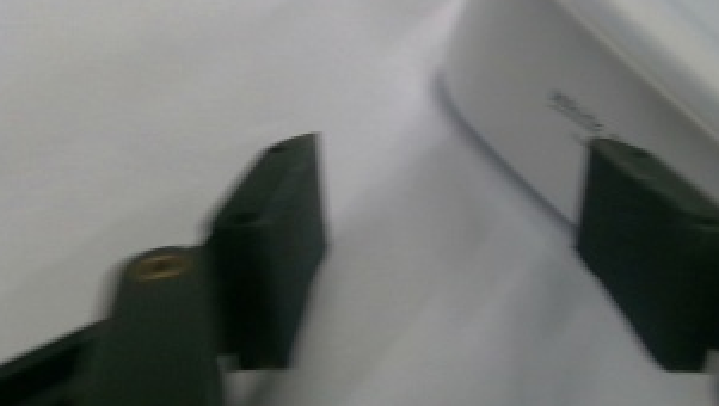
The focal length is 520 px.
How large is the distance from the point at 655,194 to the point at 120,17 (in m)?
0.137

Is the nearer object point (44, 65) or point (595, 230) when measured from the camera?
point (595, 230)

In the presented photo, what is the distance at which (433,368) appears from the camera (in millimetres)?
120

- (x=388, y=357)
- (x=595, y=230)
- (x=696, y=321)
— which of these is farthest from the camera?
(x=388, y=357)

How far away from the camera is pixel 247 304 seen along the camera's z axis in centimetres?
7.7

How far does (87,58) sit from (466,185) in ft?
0.338

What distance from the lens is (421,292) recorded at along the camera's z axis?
0.418 feet

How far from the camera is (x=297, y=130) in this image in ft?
0.459

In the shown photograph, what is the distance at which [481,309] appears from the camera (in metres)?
0.128

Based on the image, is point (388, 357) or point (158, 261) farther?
point (388, 357)

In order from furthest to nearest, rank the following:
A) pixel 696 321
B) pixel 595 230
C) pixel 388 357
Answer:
1. pixel 388 357
2. pixel 595 230
3. pixel 696 321

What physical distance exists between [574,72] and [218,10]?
100mm

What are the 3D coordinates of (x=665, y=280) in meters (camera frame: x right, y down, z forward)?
(0.048, 0.012, 0.076)

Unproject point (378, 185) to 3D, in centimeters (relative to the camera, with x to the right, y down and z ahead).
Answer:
(0.5, -0.5, 13.8)

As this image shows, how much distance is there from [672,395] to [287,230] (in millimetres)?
114

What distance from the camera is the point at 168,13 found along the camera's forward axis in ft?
0.484

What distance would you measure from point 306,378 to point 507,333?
0.164 feet

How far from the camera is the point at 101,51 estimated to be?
13.9 cm

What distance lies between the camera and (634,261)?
3.31 inches

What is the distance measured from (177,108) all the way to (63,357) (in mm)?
79

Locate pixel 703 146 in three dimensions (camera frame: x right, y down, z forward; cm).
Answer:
(6.5, -1.1, 9.1)

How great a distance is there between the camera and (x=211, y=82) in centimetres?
14.1

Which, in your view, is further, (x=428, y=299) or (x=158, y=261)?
(x=428, y=299)
